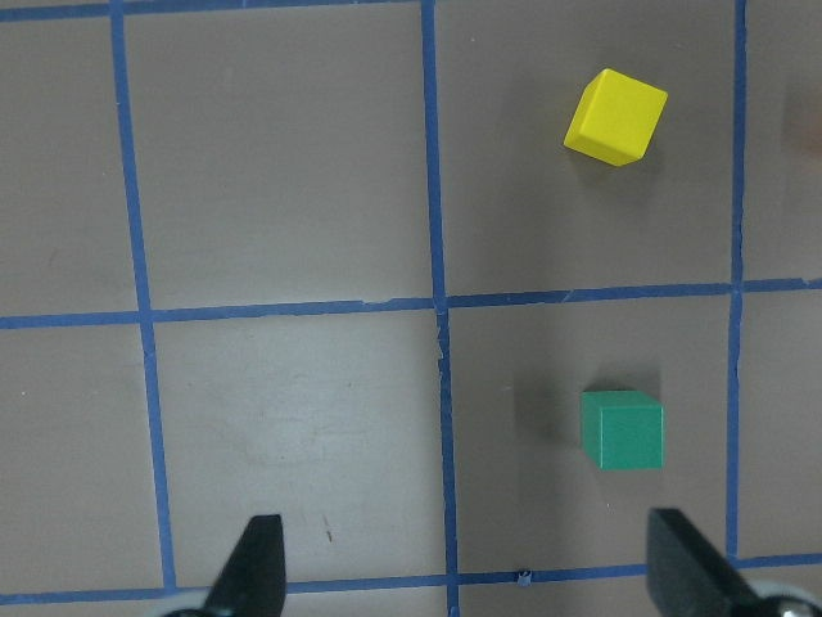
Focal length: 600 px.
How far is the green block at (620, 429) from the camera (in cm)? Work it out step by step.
True size ~ 6.2 cm
Endpoints: (582, 429), (663, 429)
Size in the image = 663 - 582 = 81 px
Depth = focal length * true size / size in the image = 600 * 6.2 / 81 = 45.9 cm
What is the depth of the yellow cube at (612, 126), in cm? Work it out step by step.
True size ~ 6.0 cm
Endpoints: (600, 158), (632, 78)
Size in the image = sqrt((632 - 600)**2 + (158 - 78)**2) = 86 px
Depth = focal length * true size / size in the image = 600 * 6.0 / 86 = 41.9 cm
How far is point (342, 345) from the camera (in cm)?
49.1
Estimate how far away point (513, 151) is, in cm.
47.4
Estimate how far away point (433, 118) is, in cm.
47.1
